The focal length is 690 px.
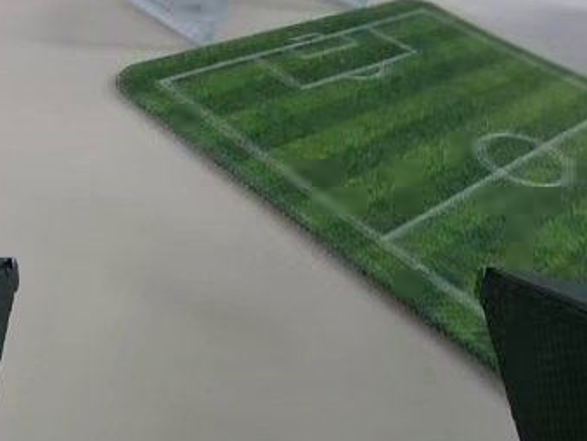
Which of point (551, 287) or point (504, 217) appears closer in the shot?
point (551, 287)

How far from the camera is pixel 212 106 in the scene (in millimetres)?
237

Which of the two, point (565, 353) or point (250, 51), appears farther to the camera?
point (250, 51)

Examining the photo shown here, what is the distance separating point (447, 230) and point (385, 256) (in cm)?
2.6

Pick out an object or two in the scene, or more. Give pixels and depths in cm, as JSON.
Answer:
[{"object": "mat", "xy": [478, 158], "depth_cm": 24.6}]

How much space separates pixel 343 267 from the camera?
0.185m

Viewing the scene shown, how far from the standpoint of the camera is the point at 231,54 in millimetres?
273

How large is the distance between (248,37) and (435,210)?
0.407 ft

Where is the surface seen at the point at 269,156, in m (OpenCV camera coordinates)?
(-0.008, -0.020, 0.219)

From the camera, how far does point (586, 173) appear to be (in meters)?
0.252

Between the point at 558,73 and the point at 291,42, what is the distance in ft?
0.399

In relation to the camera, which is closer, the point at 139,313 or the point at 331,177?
the point at 139,313

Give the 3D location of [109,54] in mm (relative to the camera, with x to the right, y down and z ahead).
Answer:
(-70, -64, 256)

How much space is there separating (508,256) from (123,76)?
0.142m

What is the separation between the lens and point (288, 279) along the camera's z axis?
0.176 m

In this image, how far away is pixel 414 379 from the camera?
15.6cm

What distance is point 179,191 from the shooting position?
7.74 inches

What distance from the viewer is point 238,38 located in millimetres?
287
